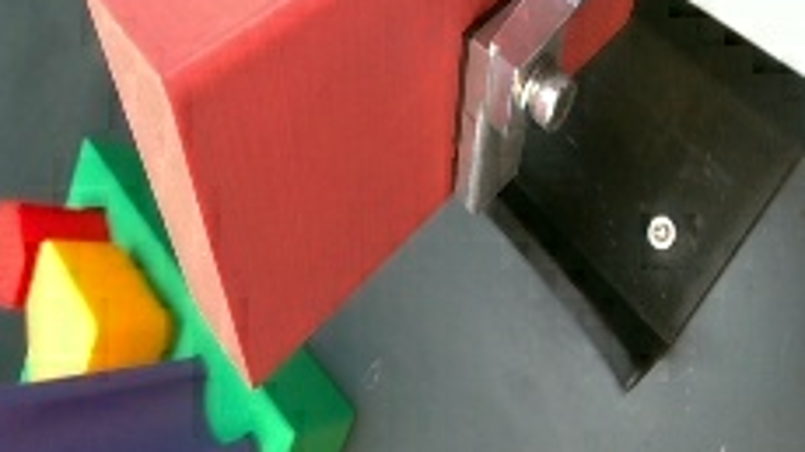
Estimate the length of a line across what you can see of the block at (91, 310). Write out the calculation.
Actual size ~ 7.4 cm
Edges: (26, 310), (166, 310)
Size in the image = 166 - 26 = 140 px
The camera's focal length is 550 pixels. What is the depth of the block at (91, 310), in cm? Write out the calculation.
Distance = focal length * actual size / size in the image = 550 * 7.4 / 140 = 29.1 cm
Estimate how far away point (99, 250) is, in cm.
30.6
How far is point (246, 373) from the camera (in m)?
0.115
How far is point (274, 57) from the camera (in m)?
0.086
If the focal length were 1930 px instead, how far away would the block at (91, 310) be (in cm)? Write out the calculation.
Distance = focal length * actual size / size in the image = 1930 * 7.4 / 140 = 102.0 cm
